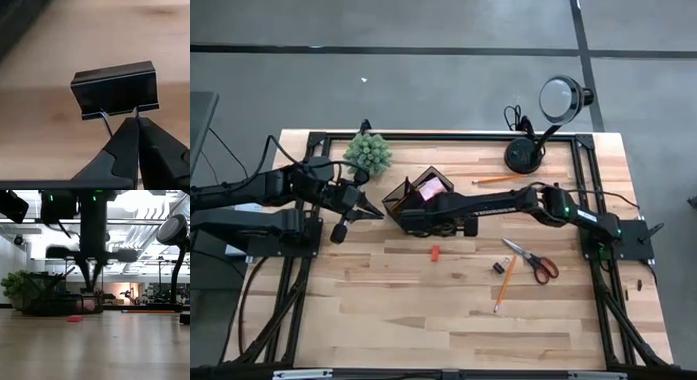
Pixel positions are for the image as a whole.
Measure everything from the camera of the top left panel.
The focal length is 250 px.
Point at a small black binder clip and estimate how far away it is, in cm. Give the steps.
Position in the image: (114, 89)
Edges: (80, 106), (156, 94)
Size in pixels = √((156 - 80)² + (106 - 94)²) = 77 px
Real size ≈ 3.5 cm
Depth = focal length × real size / size in pixels = 250 × 3.5 / 77 = 11.4 cm
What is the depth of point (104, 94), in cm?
11.2
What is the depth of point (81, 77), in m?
0.111
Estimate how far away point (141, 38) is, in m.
0.140
